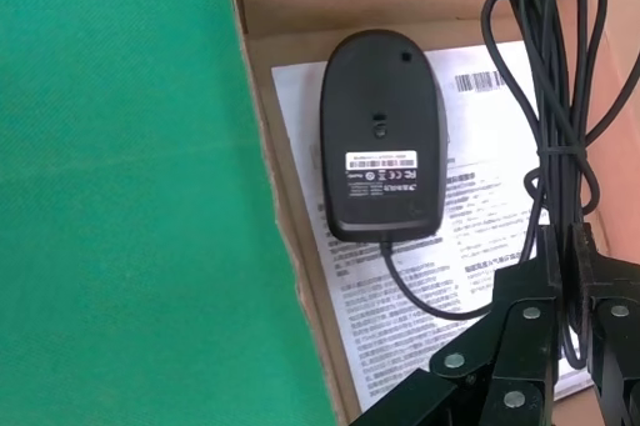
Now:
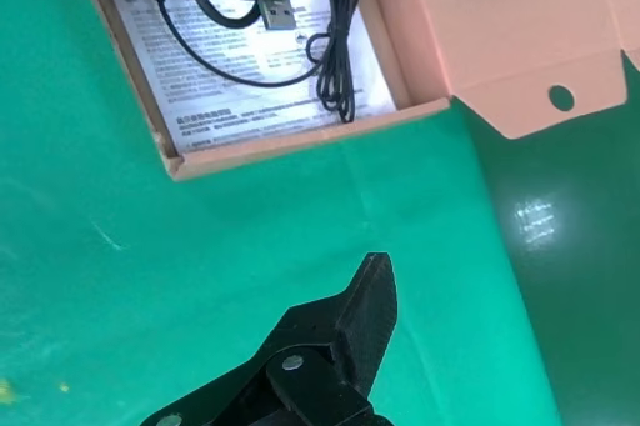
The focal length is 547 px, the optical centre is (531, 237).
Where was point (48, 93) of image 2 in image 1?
[247, 401]
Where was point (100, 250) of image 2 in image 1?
out of view
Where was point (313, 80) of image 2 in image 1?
hidden
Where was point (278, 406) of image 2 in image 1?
on the gripper
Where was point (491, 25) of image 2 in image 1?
out of view
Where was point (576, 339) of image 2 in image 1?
out of view
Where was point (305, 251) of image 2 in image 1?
out of view
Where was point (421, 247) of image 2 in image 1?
out of view
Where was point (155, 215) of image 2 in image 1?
out of view
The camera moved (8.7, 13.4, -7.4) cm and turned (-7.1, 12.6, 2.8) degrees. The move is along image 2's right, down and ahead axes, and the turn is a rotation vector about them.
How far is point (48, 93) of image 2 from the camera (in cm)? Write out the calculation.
Match in image 1: (247, 401)
Lens distortion: too large to triangulate
Estimated depth ≈ 30.0 cm
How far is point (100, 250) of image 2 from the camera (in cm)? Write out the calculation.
Match in image 1: out of view, so can't triangulate
Estimated depth ≈ 30.9 cm
